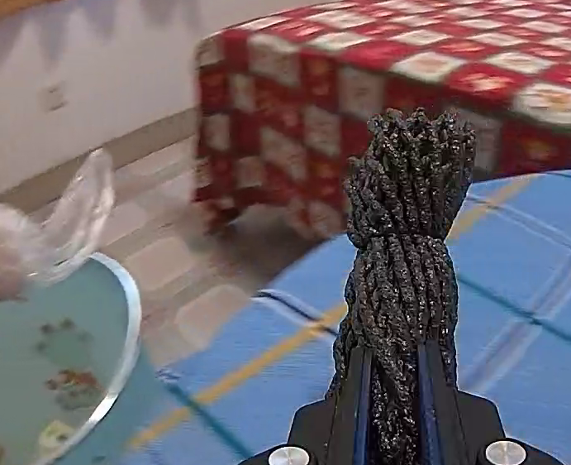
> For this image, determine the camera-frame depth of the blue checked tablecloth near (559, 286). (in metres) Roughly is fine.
Looks like 0.27 m.
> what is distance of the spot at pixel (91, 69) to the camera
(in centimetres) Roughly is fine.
Maybe 170 cm.
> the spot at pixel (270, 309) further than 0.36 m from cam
Nope.
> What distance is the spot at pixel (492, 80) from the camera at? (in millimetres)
I'd say 610 mm.
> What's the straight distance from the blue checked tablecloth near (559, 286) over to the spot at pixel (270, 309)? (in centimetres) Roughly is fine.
I'd say 17 cm.
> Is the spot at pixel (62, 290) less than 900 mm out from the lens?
Yep.
